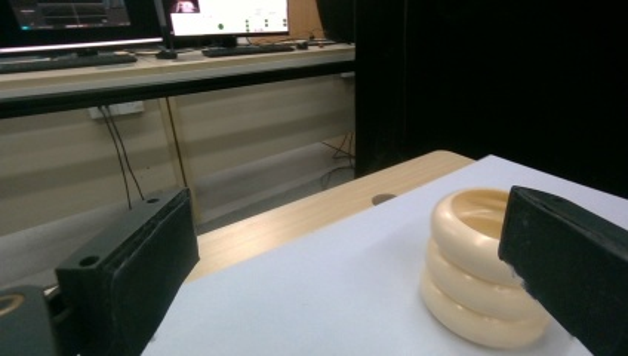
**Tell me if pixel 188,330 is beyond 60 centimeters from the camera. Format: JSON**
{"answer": false}

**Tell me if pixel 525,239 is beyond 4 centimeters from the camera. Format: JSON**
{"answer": true}

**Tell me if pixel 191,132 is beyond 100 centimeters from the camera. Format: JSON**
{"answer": true}

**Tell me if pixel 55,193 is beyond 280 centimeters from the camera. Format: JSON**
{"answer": false}

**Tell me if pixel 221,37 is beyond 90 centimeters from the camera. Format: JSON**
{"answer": true}

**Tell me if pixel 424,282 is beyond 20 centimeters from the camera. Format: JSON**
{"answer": true}

